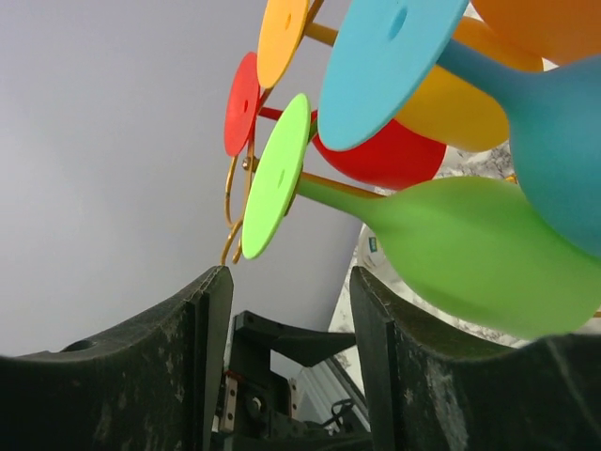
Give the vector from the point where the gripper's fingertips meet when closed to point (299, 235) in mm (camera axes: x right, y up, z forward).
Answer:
(-3, 5, 611)

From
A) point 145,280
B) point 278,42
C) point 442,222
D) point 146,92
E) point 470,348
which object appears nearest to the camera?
point 470,348

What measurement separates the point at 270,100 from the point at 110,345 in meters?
0.671

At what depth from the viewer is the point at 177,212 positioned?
67.9 centimetres

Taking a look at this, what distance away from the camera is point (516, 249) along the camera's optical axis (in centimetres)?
16.2

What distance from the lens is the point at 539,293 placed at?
168mm

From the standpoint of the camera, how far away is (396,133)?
0.934 feet

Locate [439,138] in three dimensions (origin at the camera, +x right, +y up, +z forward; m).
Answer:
(0.097, 0.063, 0.260)

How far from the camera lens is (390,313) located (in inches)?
3.65

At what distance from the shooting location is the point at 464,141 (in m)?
0.258

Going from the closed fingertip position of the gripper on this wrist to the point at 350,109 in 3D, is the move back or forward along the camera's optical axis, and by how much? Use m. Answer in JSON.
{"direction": "back", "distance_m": 0.048}

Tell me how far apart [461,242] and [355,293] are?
66 mm

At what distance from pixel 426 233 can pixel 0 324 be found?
0.753 metres

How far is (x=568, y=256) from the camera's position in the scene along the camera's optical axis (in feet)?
0.532

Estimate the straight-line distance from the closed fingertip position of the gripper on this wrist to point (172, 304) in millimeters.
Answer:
58

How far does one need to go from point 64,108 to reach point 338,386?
673 mm

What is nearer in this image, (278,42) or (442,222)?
(442,222)

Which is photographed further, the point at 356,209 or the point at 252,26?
the point at 252,26

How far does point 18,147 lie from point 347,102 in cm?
67.0

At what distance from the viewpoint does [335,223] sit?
77.8 cm

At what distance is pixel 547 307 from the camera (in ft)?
0.567

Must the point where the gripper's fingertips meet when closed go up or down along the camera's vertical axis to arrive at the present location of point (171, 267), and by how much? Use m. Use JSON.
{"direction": "down", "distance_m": 0.055}

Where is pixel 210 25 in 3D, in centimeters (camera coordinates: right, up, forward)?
(-16.0, 34.9, 63.0)

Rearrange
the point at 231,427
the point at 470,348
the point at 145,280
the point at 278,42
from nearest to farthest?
the point at 470,348 → the point at 278,42 → the point at 231,427 → the point at 145,280

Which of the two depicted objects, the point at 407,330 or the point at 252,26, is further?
the point at 252,26

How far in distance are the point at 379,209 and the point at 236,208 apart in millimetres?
559

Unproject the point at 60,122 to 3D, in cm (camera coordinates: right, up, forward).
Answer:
(-39.3, 17.1, 58.9)
